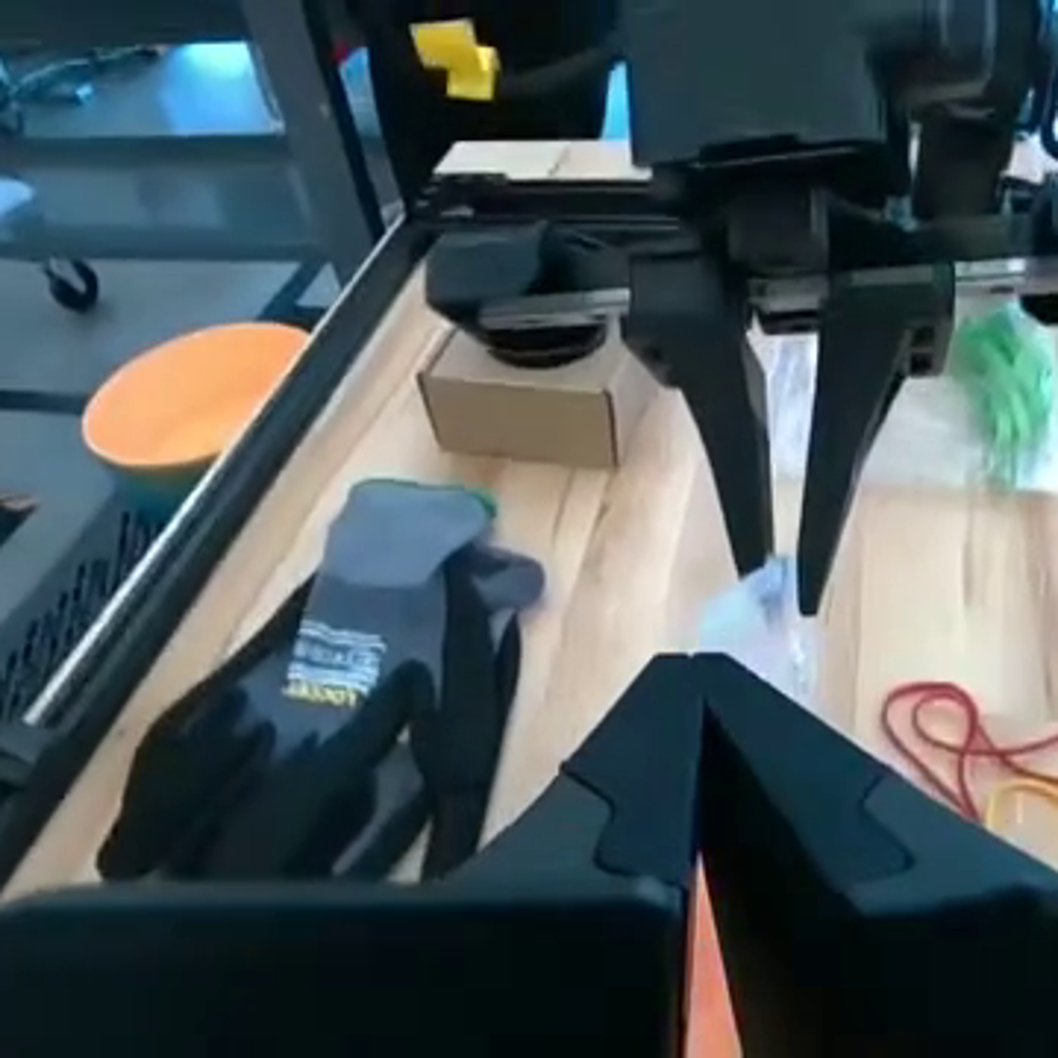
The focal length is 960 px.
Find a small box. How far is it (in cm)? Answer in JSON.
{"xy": [521, 409], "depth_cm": 49.1}
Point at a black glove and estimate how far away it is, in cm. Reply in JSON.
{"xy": [318, 700], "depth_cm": 39.7}
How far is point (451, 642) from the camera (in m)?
0.417
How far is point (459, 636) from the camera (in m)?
0.418
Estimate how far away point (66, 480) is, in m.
1.897
